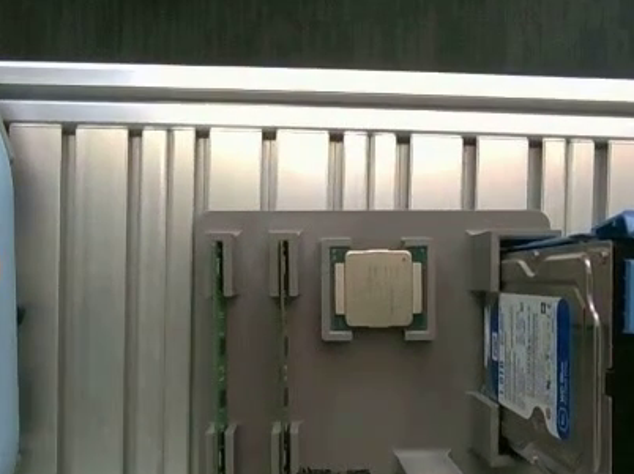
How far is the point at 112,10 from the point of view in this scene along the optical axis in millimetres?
1238

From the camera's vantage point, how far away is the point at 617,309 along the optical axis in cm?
21.7

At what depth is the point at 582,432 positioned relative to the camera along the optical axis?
0.231 metres

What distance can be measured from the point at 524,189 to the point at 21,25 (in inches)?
45.83

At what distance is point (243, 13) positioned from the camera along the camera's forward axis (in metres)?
1.246

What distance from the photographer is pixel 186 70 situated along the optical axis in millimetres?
379

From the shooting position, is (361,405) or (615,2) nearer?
(361,405)

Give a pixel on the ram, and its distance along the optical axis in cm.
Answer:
(286,367), 35.6 cm

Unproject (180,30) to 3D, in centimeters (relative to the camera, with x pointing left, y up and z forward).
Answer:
(26.4, 39.8, 123.8)

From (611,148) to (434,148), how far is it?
10.8 cm

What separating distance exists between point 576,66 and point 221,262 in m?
1.141

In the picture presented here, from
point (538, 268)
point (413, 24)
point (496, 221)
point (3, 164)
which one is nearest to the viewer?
point (538, 268)

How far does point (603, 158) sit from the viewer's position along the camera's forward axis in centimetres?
38.7

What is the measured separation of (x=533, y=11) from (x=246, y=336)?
1.148 metres

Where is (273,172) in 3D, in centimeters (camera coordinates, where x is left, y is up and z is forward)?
(2.6, 3.8, 38.0)

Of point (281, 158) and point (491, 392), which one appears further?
point (281, 158)

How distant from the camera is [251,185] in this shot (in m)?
0.374

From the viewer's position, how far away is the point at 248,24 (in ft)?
4.082
